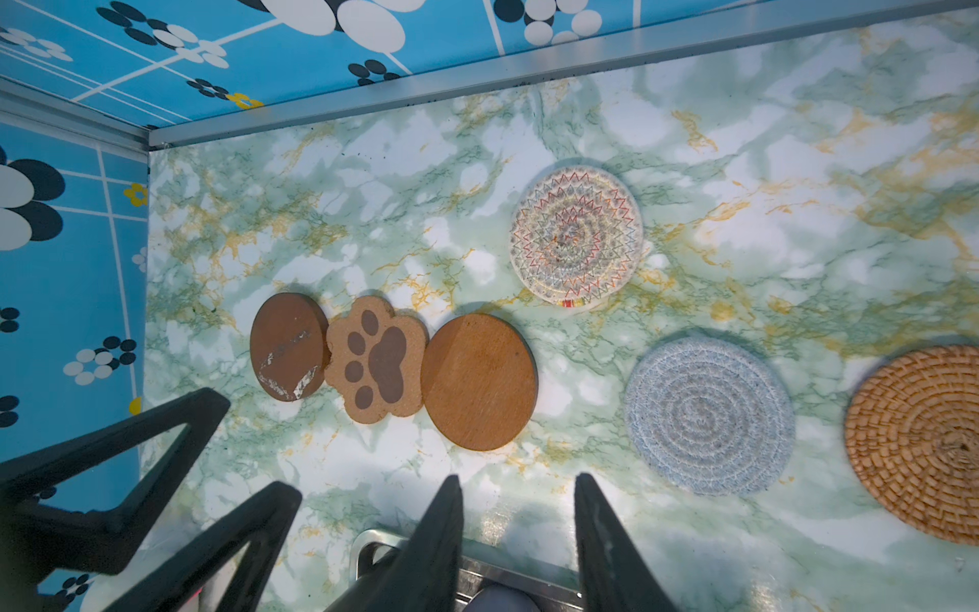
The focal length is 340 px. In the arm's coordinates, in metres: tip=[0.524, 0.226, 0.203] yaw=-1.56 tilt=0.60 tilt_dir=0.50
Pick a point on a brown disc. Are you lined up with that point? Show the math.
Brown disc: pixel (477, 366)
Where the gripper would land if lowered vertically: (581, 383)
Error right in the picture ~ -0.086 m
Error up in the picture ~ 0.010 m
Picture right, in the arm's axes = (cos(yaw), sin(yaw)) = (cos(-1.56), sin(-1.56)) = (0.011, -1.000)
Picture up, in the arm's axes = (-sin(yaw), cos(yaw)) = (1.000, 0.011)
Move = error right * picture right + error up * picture up = -0.086 * (0.011, -1.000) + 0.010 * (1.000, 0.011) = (0.009, 0.086) m
Goal = tip + move = (0.524, 0.226) + (0.009, 0.086) = (0.533, 0.312) m
Length of the move = sqrt(0.009**2 + 0.086**2) = 0.086 m
Lined up (within 0.02 m)? 0.086 >= 0.02, so no
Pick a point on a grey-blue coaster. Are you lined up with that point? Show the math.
Grey-blue coaster: pixel (709, 406)
Where the gripper would land if lowered vertically: (581, 383)
Error right in the picture ~ 0.087 m
Error up in the picture ~ -0.009 m
Picture right, in the arm's axes = (cos(yaw), sin(yaw)) = (cos(-1.56), sin(-1.56)) = (0.011, -1.000)
Picture up, in the arm's axes = (-sin(yaw), cos(yaw)) = (1.000, 0.011)
Move = error right * picture right + error up * picture up = 0.087 * (0.011, -1.000) + (-0.009) * (1.000, 0.011) = (-0.008, -0.087) m
Goal = tip + move = (0.524, 0.226) + (-0.008, -0.087) = (0.516, 0.139) m
Length of the move = sqrt((-0.008)**2 + (-0.087)**2) = 0.087 m
Lined up (within 0.02 m)? 0.087 >= 0.02, so no
